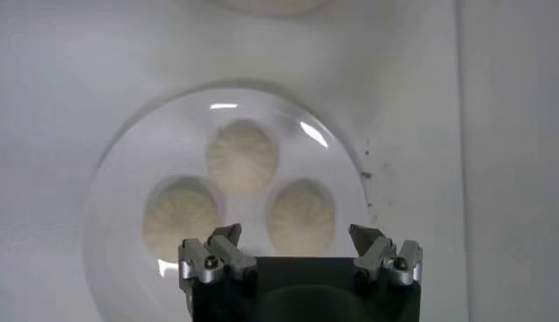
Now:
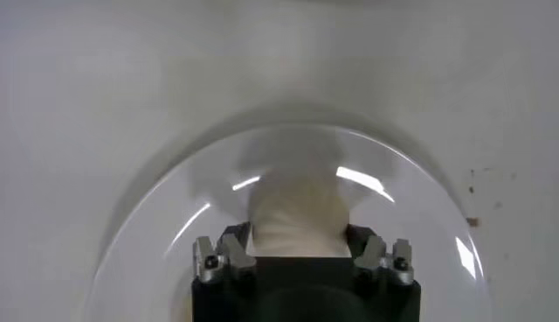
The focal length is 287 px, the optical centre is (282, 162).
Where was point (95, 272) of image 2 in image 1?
[94, 158]
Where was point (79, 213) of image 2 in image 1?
[88, 115]
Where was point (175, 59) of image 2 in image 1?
[170, 19]
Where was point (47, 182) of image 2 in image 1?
[69, 91]
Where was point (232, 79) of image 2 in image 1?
[209, 37]
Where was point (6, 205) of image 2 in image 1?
[38, 102]
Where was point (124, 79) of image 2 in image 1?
[132, 27]
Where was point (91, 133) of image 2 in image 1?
[104, 61]
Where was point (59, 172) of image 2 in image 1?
[78, 85]
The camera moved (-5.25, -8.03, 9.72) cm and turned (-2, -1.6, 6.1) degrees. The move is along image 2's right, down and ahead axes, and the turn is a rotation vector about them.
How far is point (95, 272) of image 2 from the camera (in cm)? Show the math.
In image 1: (94, 158)
Lens distortion: small
With the camera's turn undone = (94, 158) rotated by (2, 1.6, -6.1) degrees = (105, 167)
Parallax in y = 167 - 272 = -105 px
Pixels from centre = 167 - 162 = 5 px
Depth = (focal length × move down - pixels from centre × move ahead) / parallax = (287 × (-8.03) - 5 × 9.72) / (-105) = (-2304.61 - 48.6) / (-105) = -2353.21 / (-105) = 22.4 cm
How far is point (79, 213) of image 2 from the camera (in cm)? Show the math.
In image 1: (88, 115)
Lens distortion: small
With the camera's turn undone = (88, 115) rotated by (2, 1.6, -6.1) degrees = (94, 126)
Parallax in y = 126 - 213 = -87 px
Pixels from centre = 126 - 162 = -36 px
Depth = (focal length × move down - pixels from centre × move ahead) / parallax = (287 × (-8.03) - (-36) × 9.72) / (-87) = (-2304.61 - (-349.92)) / (-87) = -1954.69 / (-87) = 22.5 cm
